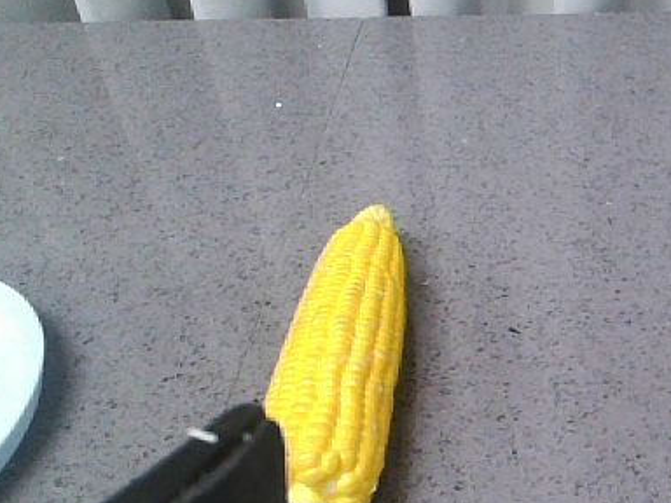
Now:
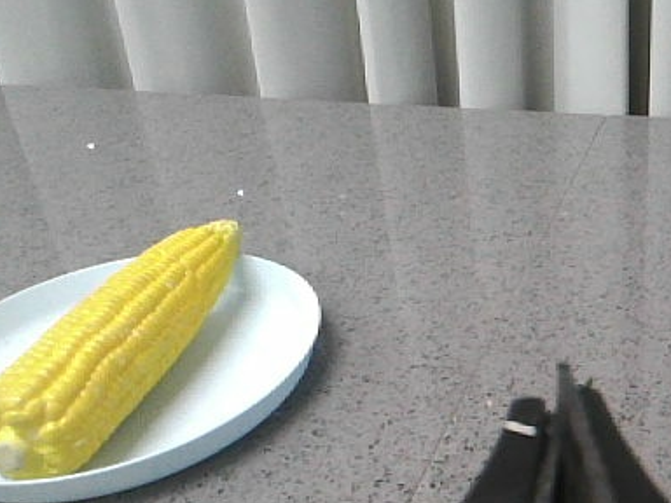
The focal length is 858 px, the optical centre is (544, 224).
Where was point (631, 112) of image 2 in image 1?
[391, 13]
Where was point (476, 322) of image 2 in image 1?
[234, 310]
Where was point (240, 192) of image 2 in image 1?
out of view
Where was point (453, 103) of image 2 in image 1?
[185, 14]
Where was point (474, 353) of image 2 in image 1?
[236, 350]
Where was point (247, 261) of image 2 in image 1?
out of view
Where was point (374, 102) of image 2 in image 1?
[87, 20]
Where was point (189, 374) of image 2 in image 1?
out of view
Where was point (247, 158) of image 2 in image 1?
out of view
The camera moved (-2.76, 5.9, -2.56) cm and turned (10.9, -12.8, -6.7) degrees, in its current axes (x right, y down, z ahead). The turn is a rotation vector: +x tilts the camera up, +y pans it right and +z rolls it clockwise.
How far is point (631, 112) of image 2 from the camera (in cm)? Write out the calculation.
In image 1: (391, 13)
Lens distortion: small
Without the rotation = (391, 13) rotated by (-10.9, 12.8, 6.7) degrees = (601, 177)
Disparity in y = 177 - 112 = 65 px
Pixels from centre = 177 - 224 = -47 px
Depth = (focal length × move down - pixels from centre × move ahead) / disparity = (858 × 5.9 - (-47) × (-2.56)) / 65 = (5062.2 - 120.32) / 65 = 4941.88 / 65 = 76.0 cm
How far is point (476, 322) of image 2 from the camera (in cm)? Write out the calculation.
In image 1: (234, 310)
Lens distortion: small
Without the rotation = (234, 310) rotated by (-10.9, 12.8, 6.7) degrees = (414, 445)
Disparity in y = 445 - 322 = 123 px
Pixels from centre = 445 - 224 = 221 px
Depth = (focal length × move down - pixels from centre × move ahead) / disparity = (858 × 5.9 - 221 × (-2.56)) / 123 = (5062.2 - (-565.76)) / 123 = 5627.96 / 123 = 45.8 cm
